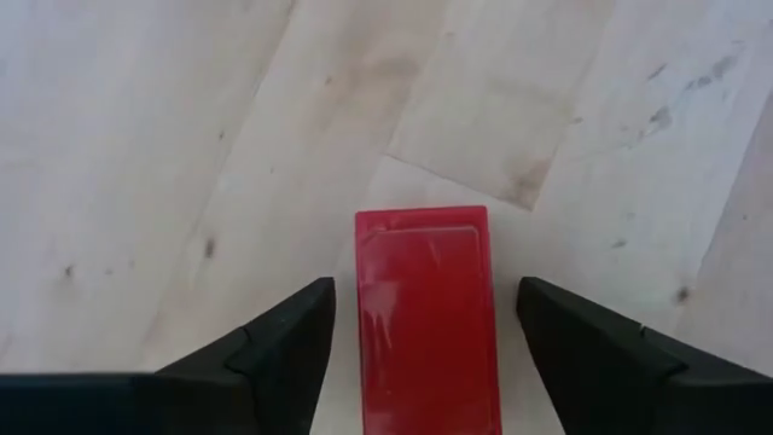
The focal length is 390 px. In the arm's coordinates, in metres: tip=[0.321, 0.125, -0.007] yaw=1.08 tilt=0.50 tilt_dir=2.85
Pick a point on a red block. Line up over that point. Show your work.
Red block: pixel (428, 338)
Where the gripper would land: (425, 289)
Offset right in the picture ≈ 0.001 m
Offset up in the picture ≈ -0.010 m
Picture right, in the arm's axes = (cos(yaw), sin(yaw)) = (cos(1.08), sin(1.08)) = (0.471, 0.882)
Picture up, in the arm's axes = (-sin(yaw), cos(yaw)) = (-0.882, 0.471)
Move = offset right × picture right + offset up × picture up = 0.001 × (0.471, 0.882) + (-0.010) × (-0.882, 0.471) = (0.009, -0.004) m
Goal = tip + move = (0.321, 0.125) + (0.009, -0.004) = (0.330, 0.121) m
Length of the move = √(0.009² + (-0.004)²) = 0.010 m
Lined up before moving (within 0.02 m)? 0.010 < 0.02, so yes
